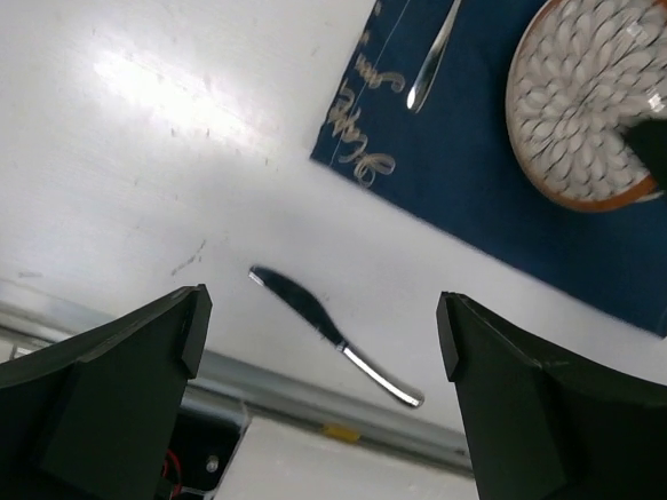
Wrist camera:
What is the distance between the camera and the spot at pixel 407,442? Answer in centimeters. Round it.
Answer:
47cm
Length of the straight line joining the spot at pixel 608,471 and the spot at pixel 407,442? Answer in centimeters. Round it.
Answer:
45cm
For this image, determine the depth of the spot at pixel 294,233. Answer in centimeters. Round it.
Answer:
40cm
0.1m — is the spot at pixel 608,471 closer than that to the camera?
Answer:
yes
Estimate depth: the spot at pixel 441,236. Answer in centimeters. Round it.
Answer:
43cm
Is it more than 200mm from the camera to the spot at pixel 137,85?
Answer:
yes
